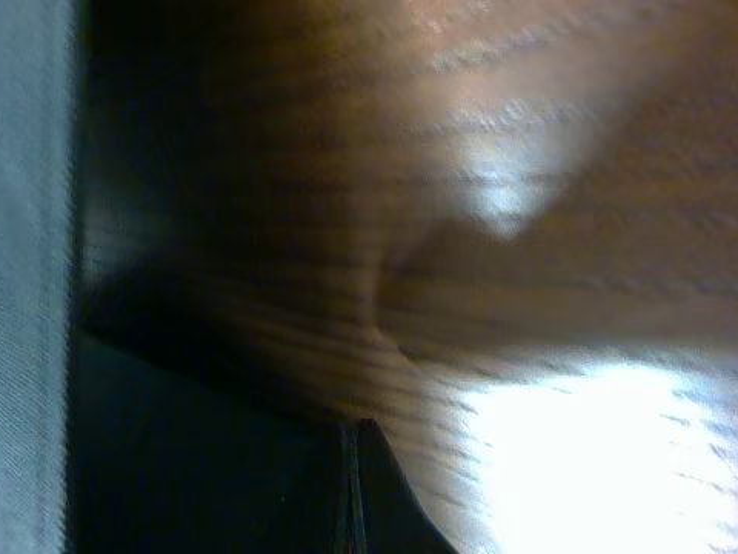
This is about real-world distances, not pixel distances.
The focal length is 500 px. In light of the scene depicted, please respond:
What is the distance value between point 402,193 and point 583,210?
0.091ft

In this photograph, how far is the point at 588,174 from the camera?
0.07 meters

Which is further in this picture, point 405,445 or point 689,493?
point 405,445

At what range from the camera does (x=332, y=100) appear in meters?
0.08

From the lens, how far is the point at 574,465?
3.57 inches

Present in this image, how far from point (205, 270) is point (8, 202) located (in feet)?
0.22

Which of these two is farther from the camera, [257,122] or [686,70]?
[257,122]

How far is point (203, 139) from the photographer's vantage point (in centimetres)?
10.3

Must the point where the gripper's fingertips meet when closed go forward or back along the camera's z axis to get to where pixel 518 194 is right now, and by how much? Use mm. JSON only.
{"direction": "back", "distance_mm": 24}

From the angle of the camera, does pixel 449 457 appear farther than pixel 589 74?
Yes

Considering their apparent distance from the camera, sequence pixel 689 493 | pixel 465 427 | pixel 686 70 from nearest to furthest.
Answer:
pixel 686 70, pixel 689 493, pixel 465 427

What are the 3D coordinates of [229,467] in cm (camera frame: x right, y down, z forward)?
(-3.6, 4.9, 12.8)

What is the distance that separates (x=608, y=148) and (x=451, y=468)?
0.253 feet

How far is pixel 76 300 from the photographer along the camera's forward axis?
0.06m

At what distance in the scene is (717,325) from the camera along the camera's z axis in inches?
2.57

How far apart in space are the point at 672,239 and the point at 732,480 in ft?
0.13

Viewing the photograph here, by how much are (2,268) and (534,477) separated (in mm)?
97

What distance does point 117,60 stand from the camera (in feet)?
0.35

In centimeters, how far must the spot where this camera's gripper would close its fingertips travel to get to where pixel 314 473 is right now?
2.2

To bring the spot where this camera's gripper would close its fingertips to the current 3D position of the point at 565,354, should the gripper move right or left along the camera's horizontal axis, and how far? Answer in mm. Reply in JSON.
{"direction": "right", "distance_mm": 36}

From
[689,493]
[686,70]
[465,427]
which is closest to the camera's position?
[686,70]

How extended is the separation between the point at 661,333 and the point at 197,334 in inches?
4.82

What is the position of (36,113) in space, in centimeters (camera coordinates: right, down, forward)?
(-4.1, -2.0, 5.9)

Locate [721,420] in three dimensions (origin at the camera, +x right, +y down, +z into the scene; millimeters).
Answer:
(49, 20, 71)

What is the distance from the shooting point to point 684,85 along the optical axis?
0.06m

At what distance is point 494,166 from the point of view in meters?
0.07

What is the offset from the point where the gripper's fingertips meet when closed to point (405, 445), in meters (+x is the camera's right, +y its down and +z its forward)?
(0.014, 0.005, 0.022)
